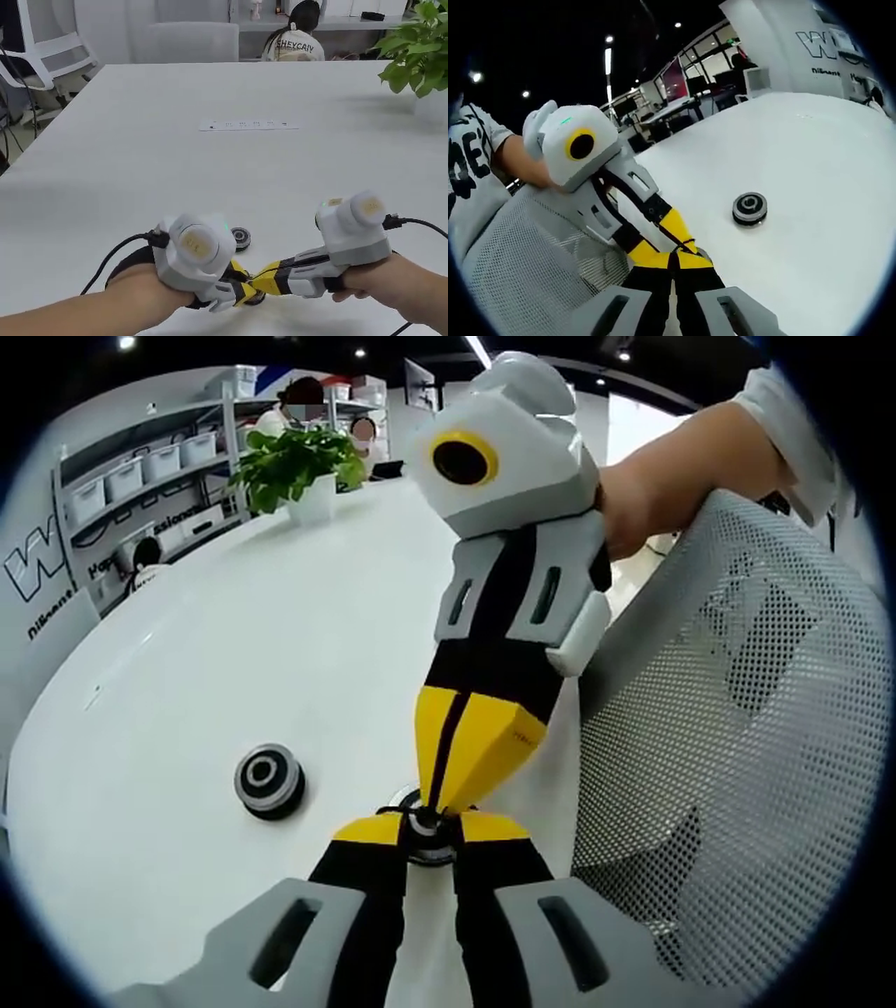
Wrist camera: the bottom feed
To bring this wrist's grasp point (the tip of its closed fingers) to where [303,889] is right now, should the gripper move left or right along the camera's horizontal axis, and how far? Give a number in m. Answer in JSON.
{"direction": "left", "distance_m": 0.035}

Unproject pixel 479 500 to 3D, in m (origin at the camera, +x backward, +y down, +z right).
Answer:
(-0.112, -0.077, 0.016)

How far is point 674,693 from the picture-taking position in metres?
0.144

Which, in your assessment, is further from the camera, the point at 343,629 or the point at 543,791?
the point at 343,629

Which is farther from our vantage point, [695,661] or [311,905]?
[695,661]

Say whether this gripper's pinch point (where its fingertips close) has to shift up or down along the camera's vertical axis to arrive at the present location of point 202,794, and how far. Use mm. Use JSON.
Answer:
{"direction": "down", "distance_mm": 19}

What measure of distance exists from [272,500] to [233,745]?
0.685 m

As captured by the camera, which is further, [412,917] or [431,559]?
[431,559]

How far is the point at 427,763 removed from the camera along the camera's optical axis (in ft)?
0.345

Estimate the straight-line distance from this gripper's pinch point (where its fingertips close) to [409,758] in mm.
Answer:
57

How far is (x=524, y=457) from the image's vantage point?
84mm

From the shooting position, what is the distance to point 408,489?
3.285 ft

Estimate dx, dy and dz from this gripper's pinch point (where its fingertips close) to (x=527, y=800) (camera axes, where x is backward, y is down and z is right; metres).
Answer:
(-0.030, 0.007, 0.042)

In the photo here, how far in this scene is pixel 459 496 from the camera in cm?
11.4

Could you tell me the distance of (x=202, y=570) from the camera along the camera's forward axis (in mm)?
506

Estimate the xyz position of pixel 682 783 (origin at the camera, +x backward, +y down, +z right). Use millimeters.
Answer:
(-116, 58, 133)

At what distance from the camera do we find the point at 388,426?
3399mm

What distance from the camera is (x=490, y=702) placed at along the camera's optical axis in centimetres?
9.6

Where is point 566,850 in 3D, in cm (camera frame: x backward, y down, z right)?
(-12.2, 8.8, 6.3)

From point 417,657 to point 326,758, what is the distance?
105mm

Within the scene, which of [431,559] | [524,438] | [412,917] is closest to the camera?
[524,438]

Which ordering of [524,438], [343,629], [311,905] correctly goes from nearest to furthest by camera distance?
1. [311,905]
2. [524,438]
3. [343,629]

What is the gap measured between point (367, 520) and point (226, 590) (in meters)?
0.364

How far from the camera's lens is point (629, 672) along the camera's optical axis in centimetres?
18.8

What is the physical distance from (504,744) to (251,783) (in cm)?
13.2

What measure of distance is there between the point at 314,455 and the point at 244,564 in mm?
314

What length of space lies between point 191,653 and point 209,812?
0.224 metres
